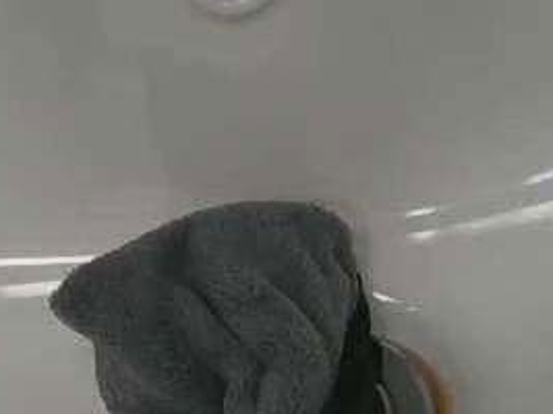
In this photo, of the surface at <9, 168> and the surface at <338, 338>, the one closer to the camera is the surface at <338, 338>.
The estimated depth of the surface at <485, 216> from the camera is 25 cm.
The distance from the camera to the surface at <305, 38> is 23 cm.
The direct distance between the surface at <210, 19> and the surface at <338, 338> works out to 10 cm.
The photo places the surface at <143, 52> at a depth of 24 cm.
